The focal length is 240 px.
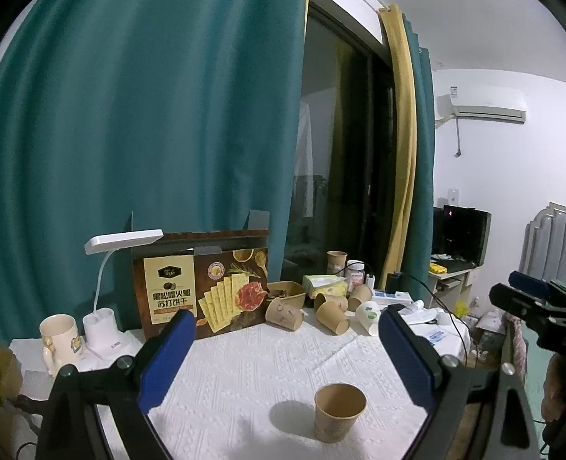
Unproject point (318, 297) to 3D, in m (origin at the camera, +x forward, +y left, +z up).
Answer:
(0.687, -0.106, -0.202)

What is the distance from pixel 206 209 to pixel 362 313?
51.7 cm

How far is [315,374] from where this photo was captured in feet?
1.361

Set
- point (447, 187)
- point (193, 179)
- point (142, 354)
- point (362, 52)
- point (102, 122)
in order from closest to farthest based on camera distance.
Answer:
point (142, 354), point (102, 122), point (193, 179), point (362, 52), point (447, 187)

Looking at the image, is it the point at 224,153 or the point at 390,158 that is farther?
the point at 390,158

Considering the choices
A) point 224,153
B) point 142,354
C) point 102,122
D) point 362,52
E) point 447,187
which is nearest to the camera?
point 142,354

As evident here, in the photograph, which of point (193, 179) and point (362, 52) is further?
point (362, 52)

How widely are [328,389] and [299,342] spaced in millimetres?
251

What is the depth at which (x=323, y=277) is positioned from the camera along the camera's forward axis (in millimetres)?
753

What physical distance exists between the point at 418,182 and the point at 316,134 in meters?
0.727

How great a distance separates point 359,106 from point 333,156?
0.385 metres

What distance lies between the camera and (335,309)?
593 millimetres

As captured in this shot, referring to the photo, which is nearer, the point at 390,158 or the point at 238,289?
the point at 238,289

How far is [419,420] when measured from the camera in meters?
0.256

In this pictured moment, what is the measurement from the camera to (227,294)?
538mm

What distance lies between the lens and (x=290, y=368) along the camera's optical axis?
1.421 ft

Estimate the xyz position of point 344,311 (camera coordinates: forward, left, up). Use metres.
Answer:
(0.665, -0.186, -0.244)

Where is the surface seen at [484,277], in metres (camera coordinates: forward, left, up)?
(1.528, -1.829, -0.392)

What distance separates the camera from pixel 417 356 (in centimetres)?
6.7

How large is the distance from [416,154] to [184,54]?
1.181 metres

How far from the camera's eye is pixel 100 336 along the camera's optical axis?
0.359 meters

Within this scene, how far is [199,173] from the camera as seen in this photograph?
0.580 m

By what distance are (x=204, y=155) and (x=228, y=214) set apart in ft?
0.596
